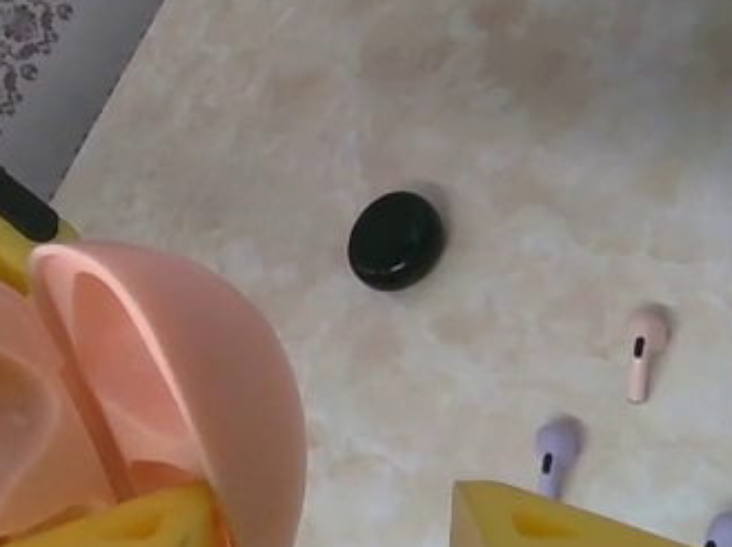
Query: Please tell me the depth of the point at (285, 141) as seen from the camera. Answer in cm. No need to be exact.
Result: about 52cm
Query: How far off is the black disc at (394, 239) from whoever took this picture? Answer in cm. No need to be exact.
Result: about 41cm
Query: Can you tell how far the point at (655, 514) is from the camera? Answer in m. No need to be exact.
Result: about 0.31m
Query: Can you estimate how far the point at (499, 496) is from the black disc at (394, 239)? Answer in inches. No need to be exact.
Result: about 13in
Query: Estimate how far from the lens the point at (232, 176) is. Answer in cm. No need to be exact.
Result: about 54cm
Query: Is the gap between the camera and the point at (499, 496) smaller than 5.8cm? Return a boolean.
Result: false
